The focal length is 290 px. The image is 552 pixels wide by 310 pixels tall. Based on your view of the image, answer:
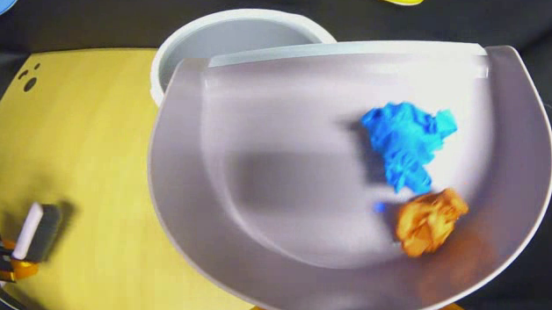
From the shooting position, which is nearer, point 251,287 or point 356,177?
point 251,287

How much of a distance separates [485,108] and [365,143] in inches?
2.99

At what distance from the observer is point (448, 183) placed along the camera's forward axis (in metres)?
0.12

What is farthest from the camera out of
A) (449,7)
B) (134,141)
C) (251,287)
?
(134,141)

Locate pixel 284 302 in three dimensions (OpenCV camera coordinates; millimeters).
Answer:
(-1, 68, 101)

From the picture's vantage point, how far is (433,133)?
0.400ft

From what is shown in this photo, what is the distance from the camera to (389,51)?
0.454 ft

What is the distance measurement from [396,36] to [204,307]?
0.60 meters

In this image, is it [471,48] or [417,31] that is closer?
[471,48]

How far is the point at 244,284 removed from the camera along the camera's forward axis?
4.23 inches

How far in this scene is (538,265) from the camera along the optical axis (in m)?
0.39

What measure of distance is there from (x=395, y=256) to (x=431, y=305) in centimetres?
4.7

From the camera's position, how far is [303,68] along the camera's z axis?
0.16 m

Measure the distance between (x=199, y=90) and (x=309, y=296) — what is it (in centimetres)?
14.9

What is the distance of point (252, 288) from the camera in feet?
0.35

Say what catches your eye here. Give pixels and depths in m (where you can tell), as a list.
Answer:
- broom (28, 230)
- desktop (88, 184)
- pale dustpan (281, 184): 0.154 m
- blue crumpled paper (408, 140): 0.124 m

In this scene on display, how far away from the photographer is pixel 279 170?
156mm

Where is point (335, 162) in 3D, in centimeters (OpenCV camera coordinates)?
(3.2, 0.4, 14.8)
